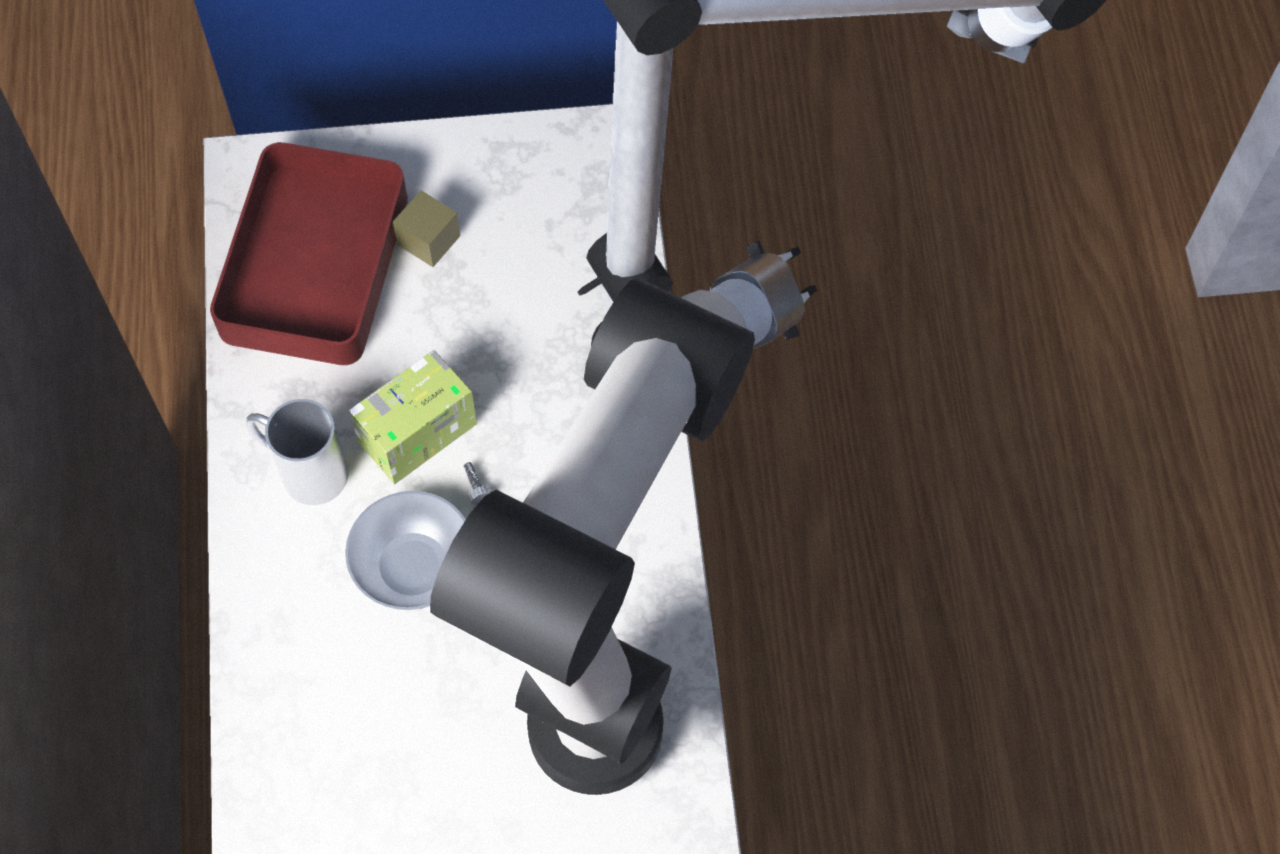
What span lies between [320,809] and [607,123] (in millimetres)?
851

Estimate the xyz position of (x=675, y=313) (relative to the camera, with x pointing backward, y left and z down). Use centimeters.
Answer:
(-166.1, -3.0, -9.5)

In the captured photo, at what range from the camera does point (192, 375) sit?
3091 millimetres

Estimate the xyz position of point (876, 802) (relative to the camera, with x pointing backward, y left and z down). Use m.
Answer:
(-2.809, -0.335, 0.533)

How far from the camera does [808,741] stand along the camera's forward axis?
2.847 meters

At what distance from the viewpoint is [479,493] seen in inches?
81.33

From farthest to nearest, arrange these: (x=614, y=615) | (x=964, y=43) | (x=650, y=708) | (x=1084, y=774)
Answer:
(x=964, y=43)
(x=1084, y=774)
(x=650, y=708)
(x=614, y=615)

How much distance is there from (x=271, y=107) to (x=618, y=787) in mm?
1100

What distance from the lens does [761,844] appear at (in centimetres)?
278.3

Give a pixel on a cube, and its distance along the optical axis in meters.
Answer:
(427, 228), 2.171 meters

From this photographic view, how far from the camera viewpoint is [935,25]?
133.34 inches

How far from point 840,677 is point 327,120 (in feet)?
3.540

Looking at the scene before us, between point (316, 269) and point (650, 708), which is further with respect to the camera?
point (316, 269)

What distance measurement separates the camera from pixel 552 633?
1.373 meters

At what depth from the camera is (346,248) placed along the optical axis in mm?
2214

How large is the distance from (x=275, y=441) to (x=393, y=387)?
0.435 feet

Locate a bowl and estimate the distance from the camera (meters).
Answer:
[401,547], 2.060 meters

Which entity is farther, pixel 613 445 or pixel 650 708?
pixel 650 708

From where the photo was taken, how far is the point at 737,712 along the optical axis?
286.5 cm
